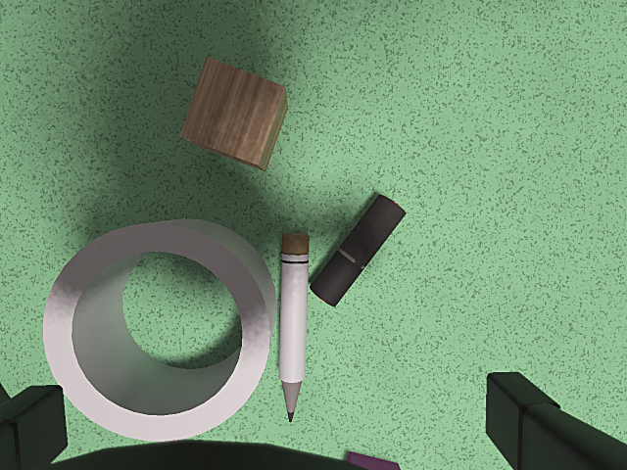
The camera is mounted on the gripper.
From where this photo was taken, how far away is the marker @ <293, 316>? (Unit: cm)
approximately 20.3 centimetres

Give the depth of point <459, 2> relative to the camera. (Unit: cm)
approximately 20.6 centimetres

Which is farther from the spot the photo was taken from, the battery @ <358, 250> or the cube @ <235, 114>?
the battery

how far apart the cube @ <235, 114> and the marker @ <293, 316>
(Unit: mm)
approximately 108 millimetres

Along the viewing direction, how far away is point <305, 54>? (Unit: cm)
approximately 20.6 centimetres

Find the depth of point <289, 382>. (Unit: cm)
approximately 20.6 centimetres

